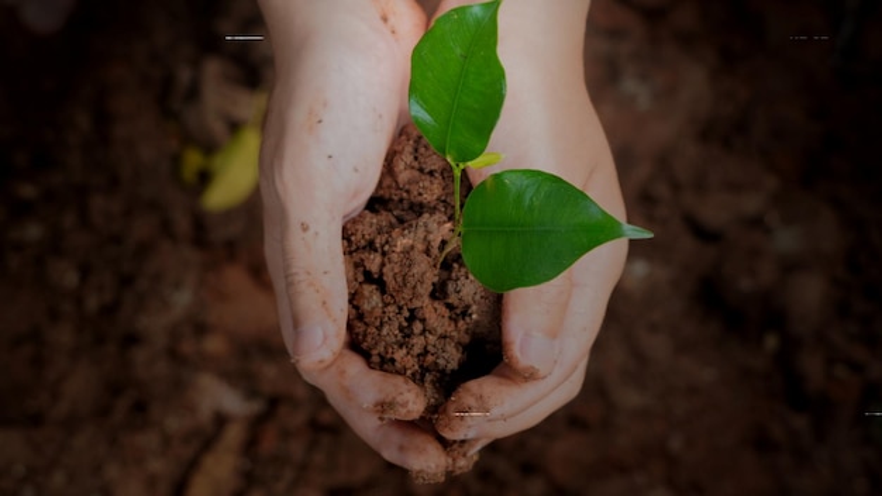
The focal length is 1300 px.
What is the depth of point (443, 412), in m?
0.517
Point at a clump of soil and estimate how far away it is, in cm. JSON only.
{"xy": [414, 279], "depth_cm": 51.9}
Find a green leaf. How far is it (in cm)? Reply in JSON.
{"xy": [531, 228], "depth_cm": 46.1}
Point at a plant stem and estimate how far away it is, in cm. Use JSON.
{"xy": [455, 212], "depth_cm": 52.0}
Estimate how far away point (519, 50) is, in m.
0.572
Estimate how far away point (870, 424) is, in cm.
74.3
